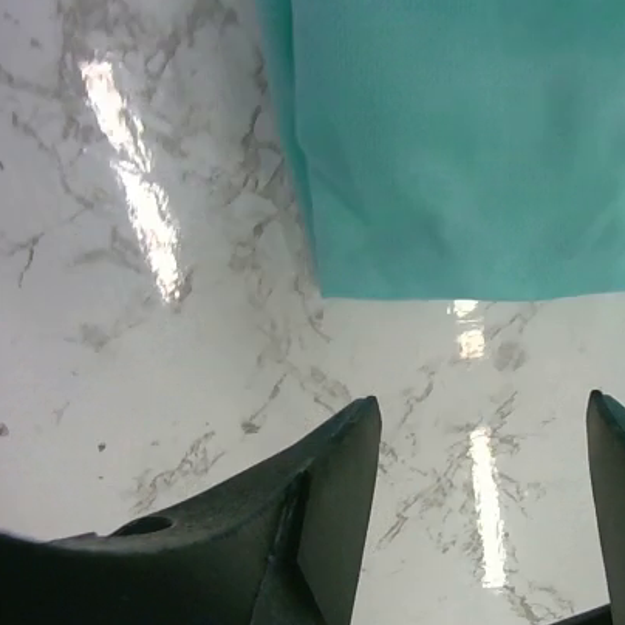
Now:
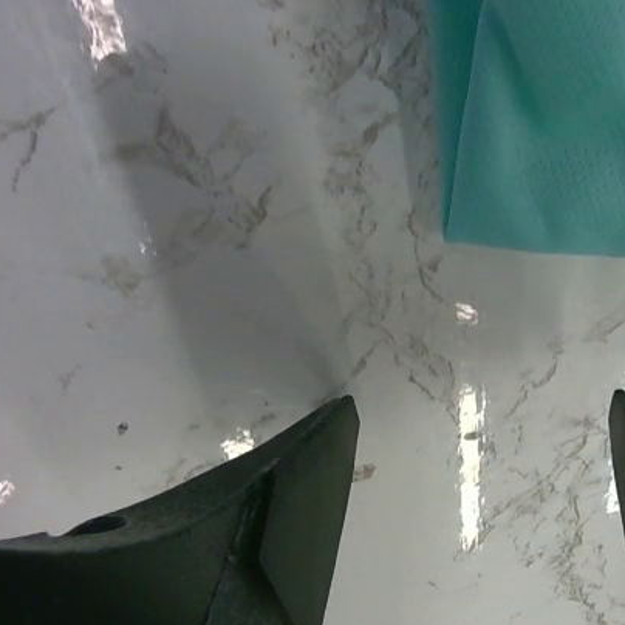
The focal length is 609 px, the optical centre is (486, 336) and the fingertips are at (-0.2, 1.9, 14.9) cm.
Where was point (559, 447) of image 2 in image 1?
[449, 449]
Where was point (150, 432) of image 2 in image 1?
[122, 449]
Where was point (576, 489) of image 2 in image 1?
[471, 484]
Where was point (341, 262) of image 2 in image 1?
[249, 317]
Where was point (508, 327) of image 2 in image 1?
[385, 356]
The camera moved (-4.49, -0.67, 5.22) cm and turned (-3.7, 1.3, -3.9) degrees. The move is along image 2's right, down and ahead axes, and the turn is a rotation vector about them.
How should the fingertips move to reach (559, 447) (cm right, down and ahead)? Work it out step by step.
Match in image 1: (449, 449)
Lens distortion: small
With the camera's turn undone = (449, 449) rotated by (3.7, -1.3, 3.9) degrees = (429, 406)
Parallax in x = 429 - 559 = -130 px
Pixels from centre = 429 - 486 = -57 px
Depth = (focal length · move right - pixels from centre · move ahead) / parallax = (609 · (-4.49) - (-57) · 5.22) / (-130) = (-2734.41 - (-297.54)) / (-130) = -2436.87 / (-130) = 18.7 cm
Right of the camera = (x - centre x) · depth / focal length = (559 - 486) · 18.7 / 609 = 2.2 cm
Down from the camera = (y - centre y) · depth / focal length = (447 - 336) · 18.7 / 609 = 3.4 cm
From the fingertips = (right, down, depth) - fingertips = (2.2, 3.4, 18.7) - (-0.2, 1.9, 14.9) = (2.4, 1.5, 3.8) cm
If I closed now, would that point be between the fingertips? no
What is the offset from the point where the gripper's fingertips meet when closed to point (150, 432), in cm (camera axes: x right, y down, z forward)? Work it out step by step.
Match in image 1: (122, 449)
Lens distortion: small
With the camera's turn undone = (122, 449) rotated by (3.7, -1.3, 3.9) degrees = (101, 385)
Parallax in x = 101 - 150 = -49 px
Pixels from centre = 101 - 486 = -385 px
Depth = (focal length · move right - pixels from centre · move ahead) / parallax = (609 · (-4.49) - (-385) · 5.22) / (-49) = (-2734.41 - (-2009.7)) / (-49) = -724.71 / (-49) = 14.8 cm
Right of the camera = (x - centre x) · depth / focal length = (150 - 486) · 14.8 / 609 = -8.2 cm
Down from the camera = (y - centre y) · depth / focal length = (432 - 336) · 14.8 / 609 = 2.3 cm
From the fingertips = (right, down, depth) - fingertips = (-8.2, 2.3, 14.8) - (-0.2, 1.9, 14.9) = (-8.0, 0.4, -0.1) cm
If I closed now, would that point be between the fingertips? no
